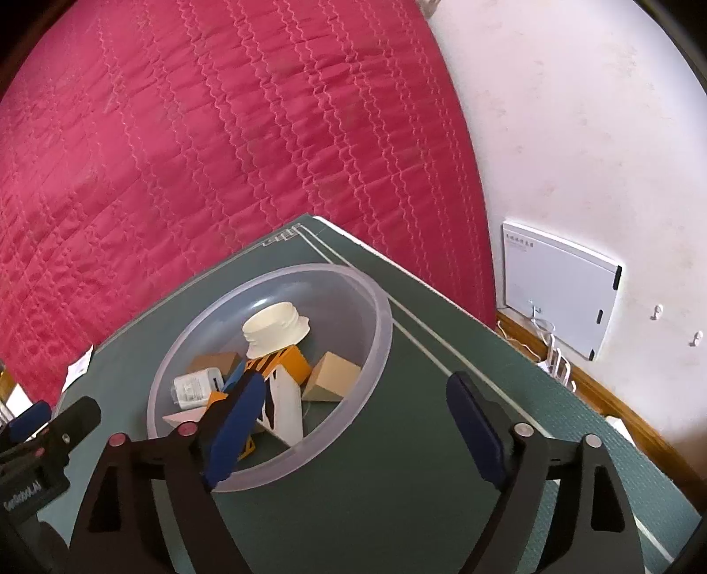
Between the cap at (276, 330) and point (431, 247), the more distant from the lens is point (431, 247).
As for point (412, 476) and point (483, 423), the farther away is point (412, 476).
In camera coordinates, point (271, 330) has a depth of 209 millimetres.
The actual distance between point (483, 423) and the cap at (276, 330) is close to 171 millimetres.
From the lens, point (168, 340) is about 325 millimetres away.
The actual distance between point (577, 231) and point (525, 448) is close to 683 millimetres.
